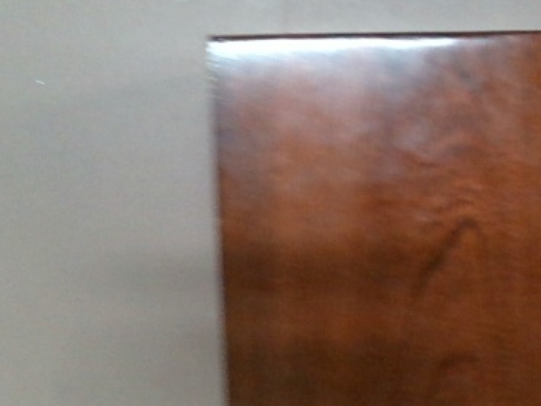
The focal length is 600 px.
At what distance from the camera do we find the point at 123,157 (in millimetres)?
583

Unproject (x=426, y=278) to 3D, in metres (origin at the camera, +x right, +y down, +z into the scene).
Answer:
(0.098, 0.047, 0.368)

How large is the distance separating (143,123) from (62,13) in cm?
12.6

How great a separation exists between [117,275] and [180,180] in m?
0.115

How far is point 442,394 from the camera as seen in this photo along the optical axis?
379 mm

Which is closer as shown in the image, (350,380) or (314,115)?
(314,115)

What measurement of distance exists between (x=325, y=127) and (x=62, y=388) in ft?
1.413

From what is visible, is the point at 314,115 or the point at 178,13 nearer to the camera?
the point at 314,115

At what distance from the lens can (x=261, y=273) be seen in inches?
14.73

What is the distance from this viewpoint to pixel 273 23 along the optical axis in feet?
1.822

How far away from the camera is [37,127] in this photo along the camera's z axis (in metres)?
0.585

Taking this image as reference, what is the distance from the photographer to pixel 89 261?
1.969ft

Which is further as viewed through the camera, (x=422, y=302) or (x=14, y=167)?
(x=14, y=167)

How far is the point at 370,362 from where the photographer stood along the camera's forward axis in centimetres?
37.8

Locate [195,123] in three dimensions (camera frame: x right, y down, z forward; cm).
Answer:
(-7.1, -7.6, 57.4)

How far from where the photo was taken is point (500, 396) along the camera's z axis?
1.235 feet

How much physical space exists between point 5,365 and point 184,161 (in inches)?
11.12
